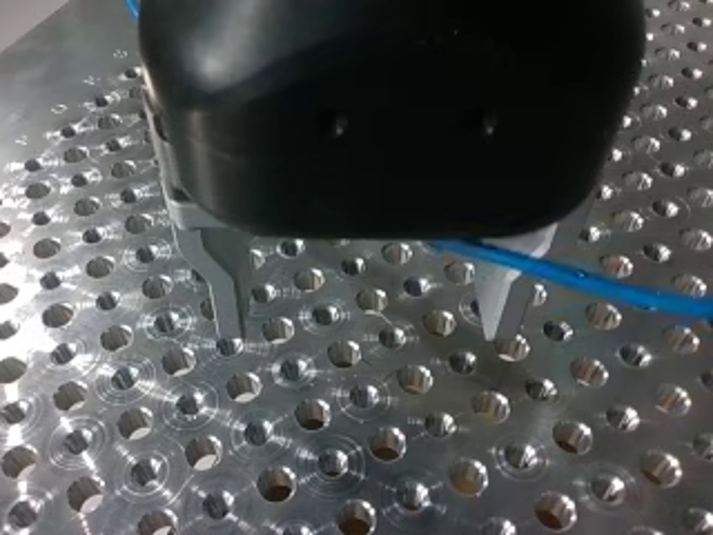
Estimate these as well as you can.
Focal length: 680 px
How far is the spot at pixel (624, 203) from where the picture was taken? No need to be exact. 0.22 m.
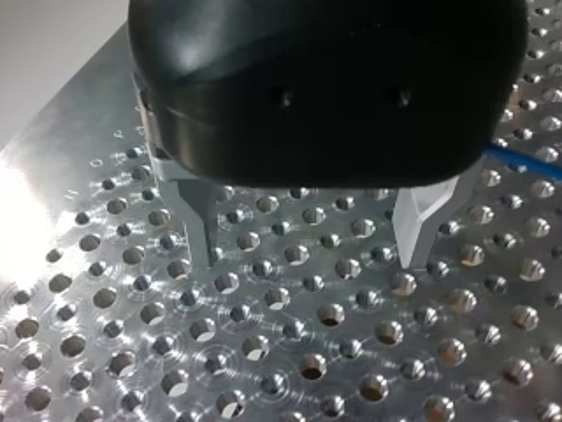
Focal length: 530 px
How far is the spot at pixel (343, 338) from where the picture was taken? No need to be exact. 0.18 m.
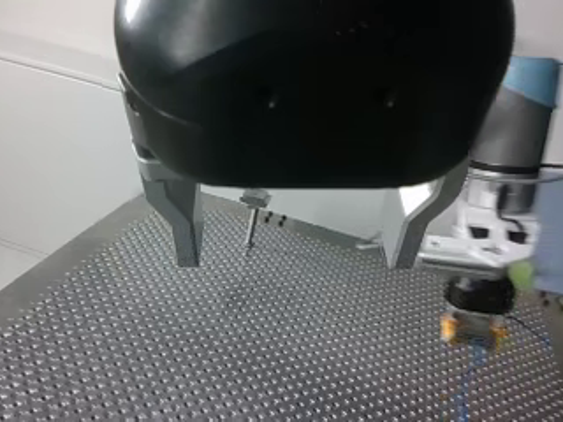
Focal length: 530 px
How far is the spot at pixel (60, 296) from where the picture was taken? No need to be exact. 0.71 m.
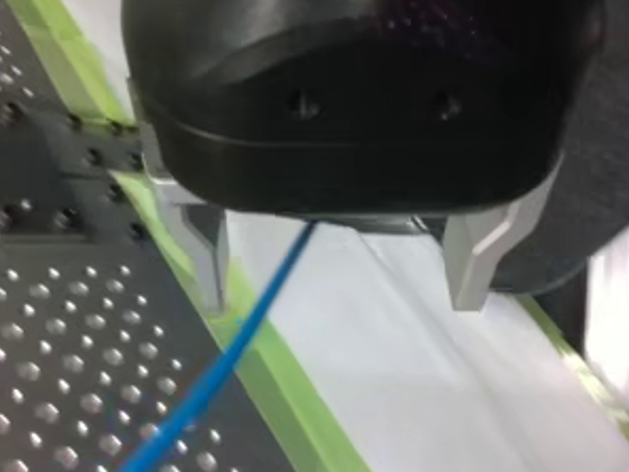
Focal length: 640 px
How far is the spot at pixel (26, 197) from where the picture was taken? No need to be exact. 0.32 m.
